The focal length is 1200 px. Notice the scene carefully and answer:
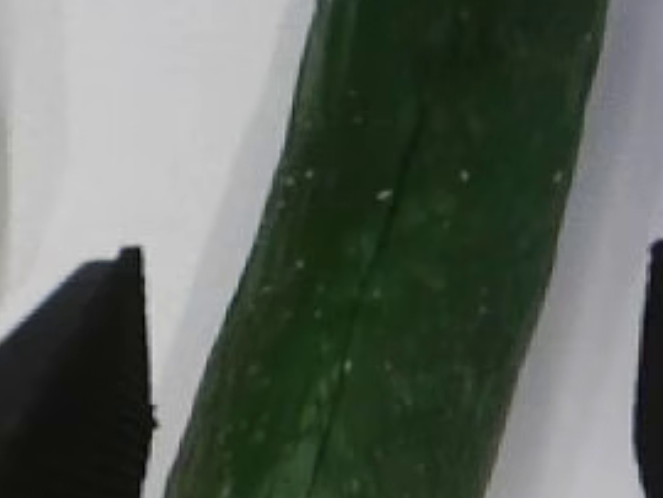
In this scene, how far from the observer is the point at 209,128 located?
0.187 metres

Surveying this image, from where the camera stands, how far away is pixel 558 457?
19.4 centimetres

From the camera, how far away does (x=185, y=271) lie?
192mm

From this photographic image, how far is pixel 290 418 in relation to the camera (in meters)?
0.152

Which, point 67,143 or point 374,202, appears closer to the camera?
point 374,202

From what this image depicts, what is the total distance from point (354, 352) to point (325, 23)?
0.042m

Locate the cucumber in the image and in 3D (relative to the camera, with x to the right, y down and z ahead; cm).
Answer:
(418, 275), at (1.1, 0.3, 15.0)

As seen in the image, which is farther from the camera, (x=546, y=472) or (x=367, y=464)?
(x=546, y=472)

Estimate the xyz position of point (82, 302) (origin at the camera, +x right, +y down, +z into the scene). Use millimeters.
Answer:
(-21, 4, 107)

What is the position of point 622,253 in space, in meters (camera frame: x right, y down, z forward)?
(0.045, 0.001, 0.186)

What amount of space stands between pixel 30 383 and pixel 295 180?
0.219 ft

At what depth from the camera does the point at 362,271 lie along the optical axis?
0.149 m

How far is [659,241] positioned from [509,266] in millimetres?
41

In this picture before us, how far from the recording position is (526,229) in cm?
15.3

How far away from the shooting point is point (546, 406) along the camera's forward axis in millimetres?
193

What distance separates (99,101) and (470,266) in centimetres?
6.9

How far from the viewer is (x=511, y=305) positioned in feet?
0.512

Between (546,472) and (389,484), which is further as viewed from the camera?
(546,472)
